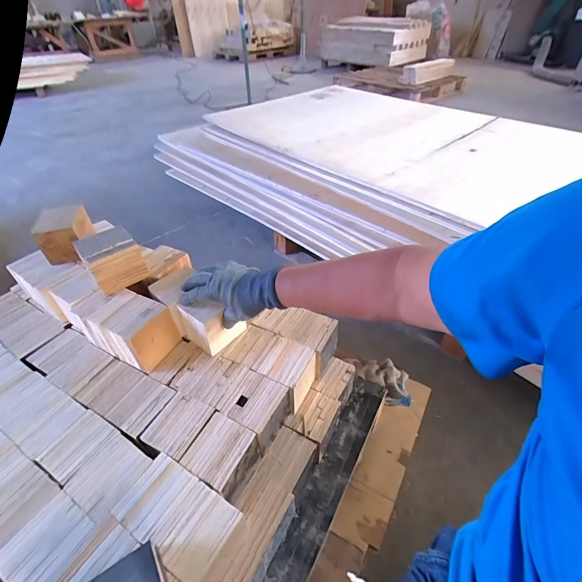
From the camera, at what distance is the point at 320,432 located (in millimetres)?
596

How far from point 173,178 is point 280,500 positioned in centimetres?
176.1

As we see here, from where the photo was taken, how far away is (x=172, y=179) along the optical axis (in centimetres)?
185.6

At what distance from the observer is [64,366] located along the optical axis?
61.1cm

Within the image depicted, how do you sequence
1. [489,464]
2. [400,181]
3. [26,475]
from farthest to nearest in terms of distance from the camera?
[400,181], [489,464], [26,475]

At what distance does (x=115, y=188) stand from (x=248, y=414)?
195.3 cm

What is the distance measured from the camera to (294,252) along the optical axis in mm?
1473

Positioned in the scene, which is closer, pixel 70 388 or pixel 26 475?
pixel 26 475

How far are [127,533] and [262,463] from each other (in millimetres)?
215

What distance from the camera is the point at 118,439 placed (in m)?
0.50

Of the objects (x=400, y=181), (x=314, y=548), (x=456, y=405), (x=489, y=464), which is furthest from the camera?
(x=400, y=181)

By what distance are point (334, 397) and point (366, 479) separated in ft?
0.63

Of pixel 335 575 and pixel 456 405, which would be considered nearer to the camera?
pixel 335 575

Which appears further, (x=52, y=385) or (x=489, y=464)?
(x=489, y=464)

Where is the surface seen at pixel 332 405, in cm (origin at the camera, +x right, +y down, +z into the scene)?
(7.9, 22.0, 63.4)

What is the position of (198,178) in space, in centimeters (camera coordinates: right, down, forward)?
(-46.9, -56.8, 167.8)

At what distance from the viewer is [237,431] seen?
1.671ft

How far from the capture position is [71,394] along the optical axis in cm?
56.6

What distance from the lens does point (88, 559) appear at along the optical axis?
39.3 centimetres

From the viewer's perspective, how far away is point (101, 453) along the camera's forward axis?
487 millimetres

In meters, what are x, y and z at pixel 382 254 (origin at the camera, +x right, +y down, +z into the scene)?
(0.120, -0.047, 0.431)

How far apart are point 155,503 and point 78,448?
0.16 metres

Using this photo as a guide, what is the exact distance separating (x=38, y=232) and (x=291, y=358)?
549 mm
